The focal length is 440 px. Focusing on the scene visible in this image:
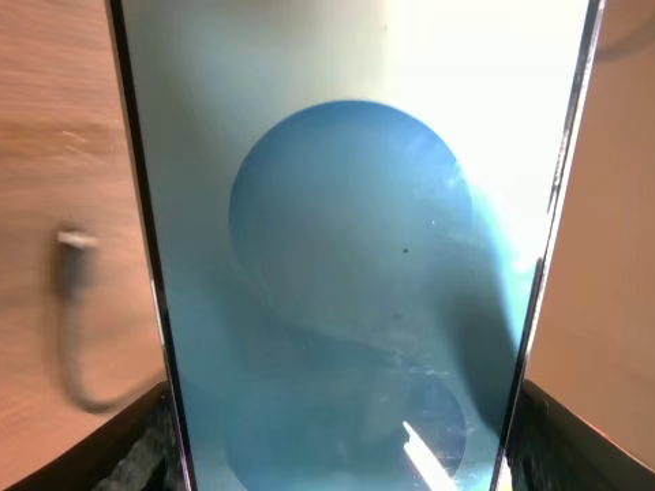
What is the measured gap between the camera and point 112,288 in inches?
9.31

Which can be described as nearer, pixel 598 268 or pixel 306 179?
pixel 306 179

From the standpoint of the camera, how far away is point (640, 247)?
0.708m

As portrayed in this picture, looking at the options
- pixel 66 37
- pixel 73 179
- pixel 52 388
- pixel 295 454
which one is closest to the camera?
pixel 295 454

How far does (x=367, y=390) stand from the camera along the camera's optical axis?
0.271 ft

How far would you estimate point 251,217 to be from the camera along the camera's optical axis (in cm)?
7.3

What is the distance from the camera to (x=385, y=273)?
0.249ft

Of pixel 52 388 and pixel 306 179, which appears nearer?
pixel 306 179

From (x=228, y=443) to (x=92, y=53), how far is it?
0.149 meters

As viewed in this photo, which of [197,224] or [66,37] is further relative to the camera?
[66,37]

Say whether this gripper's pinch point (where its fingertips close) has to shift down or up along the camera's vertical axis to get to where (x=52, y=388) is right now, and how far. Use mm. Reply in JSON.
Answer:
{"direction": "down", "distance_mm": 43}

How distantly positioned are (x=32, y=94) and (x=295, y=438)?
0.150 metres

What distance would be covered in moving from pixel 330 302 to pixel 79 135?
15.0 centimetres

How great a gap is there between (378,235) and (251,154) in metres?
0.024

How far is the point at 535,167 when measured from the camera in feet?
0.233

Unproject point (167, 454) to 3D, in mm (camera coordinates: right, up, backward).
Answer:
(-29, -39, -82)

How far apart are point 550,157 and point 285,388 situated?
6.1cm

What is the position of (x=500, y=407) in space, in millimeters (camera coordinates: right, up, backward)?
(34, -32, -84)

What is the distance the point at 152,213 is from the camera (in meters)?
0.073

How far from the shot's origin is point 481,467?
0.290 ft

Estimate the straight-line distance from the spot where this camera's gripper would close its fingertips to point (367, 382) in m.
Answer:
0.016

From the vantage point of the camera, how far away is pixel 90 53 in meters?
0.164

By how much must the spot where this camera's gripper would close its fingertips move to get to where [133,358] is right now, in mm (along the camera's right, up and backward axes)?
(-125, -37, -187)

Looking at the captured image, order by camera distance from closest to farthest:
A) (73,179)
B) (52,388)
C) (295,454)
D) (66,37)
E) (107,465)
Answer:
(107,465), (295,454), (66,37), (73,179), (52,388)

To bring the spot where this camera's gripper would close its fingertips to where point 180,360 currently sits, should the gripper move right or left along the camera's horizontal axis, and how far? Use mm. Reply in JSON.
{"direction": "left", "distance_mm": 30}

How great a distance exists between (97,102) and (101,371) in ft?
0.541

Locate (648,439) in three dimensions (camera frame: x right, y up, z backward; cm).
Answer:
(58.9, -35.7, -77.4)
